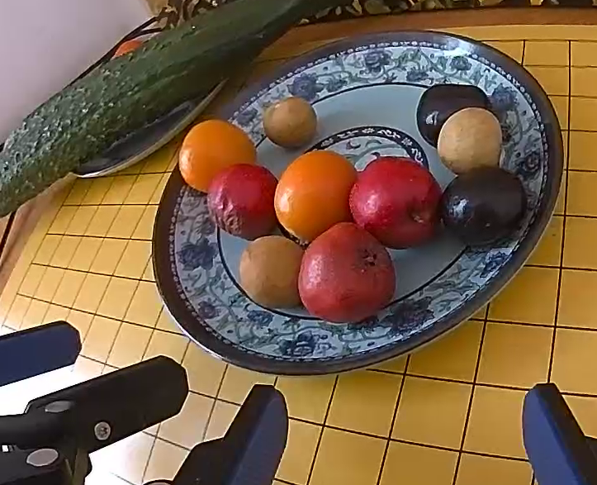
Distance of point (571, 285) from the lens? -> around 151 millimetres
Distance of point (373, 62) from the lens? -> around 244 millimetres
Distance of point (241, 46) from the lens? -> around 259 millimetres
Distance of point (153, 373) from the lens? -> around 144 millimetres
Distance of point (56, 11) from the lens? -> around 389 millimetres
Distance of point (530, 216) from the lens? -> around 154 millimetres
